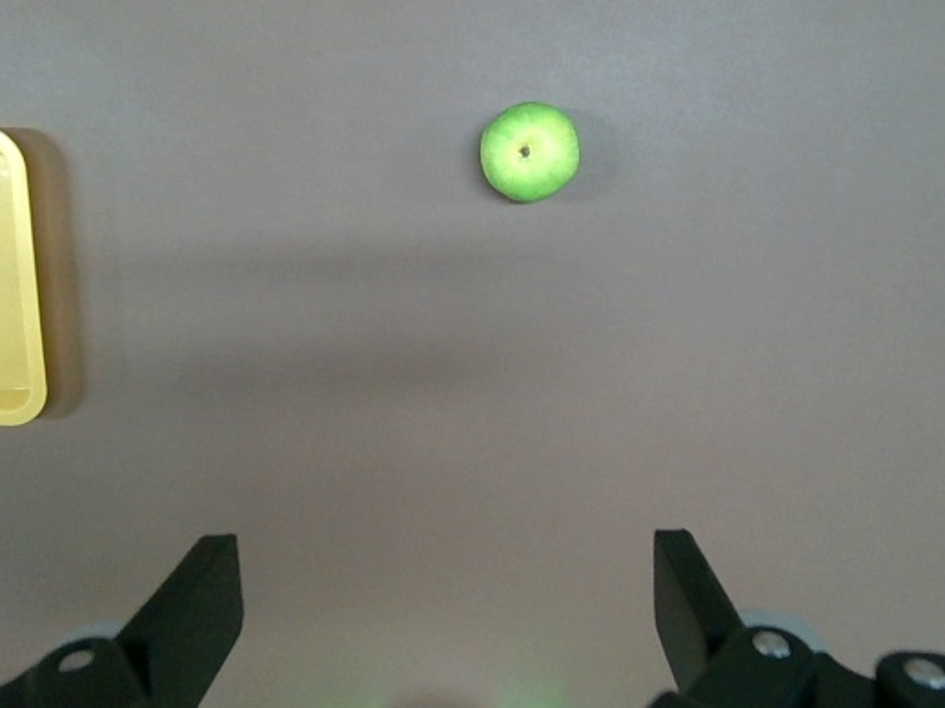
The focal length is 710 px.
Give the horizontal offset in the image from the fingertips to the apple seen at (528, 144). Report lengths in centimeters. About 4.1 cm right, I think.
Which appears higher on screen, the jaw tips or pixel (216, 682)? The jaw tips are higher in the picture.
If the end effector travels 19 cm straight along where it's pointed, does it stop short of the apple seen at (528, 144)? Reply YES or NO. YES
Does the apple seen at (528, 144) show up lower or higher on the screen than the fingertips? The apple seen at (528, 144) is higher in the picture.
